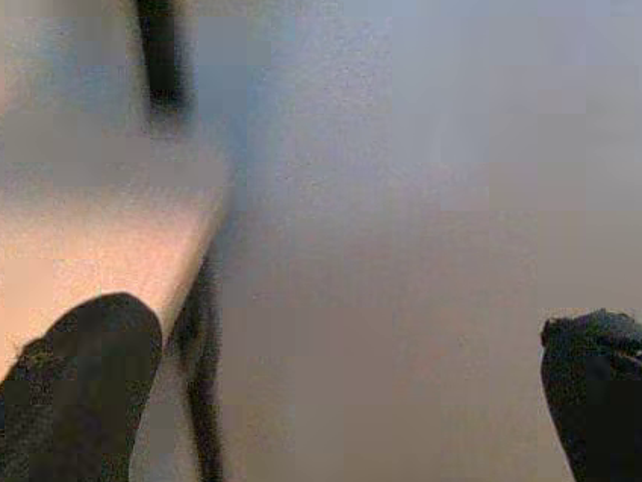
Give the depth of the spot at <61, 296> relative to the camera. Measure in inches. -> about 8.0 in
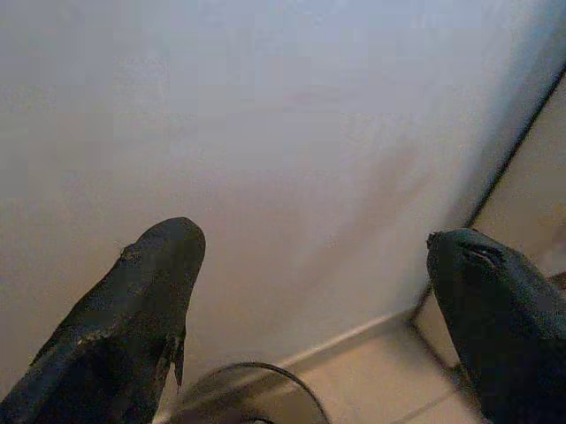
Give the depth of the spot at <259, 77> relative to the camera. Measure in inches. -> about 11.6 in
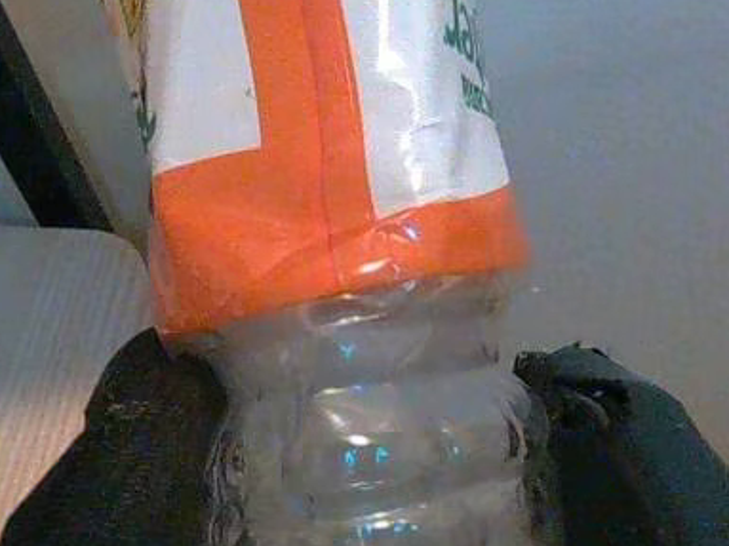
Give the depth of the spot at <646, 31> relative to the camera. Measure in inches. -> about 12.1 in
